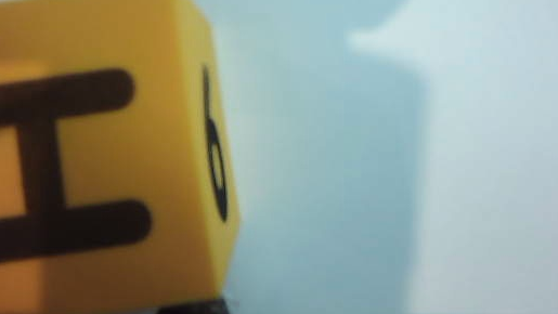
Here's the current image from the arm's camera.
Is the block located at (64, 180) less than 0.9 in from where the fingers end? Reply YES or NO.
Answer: NO
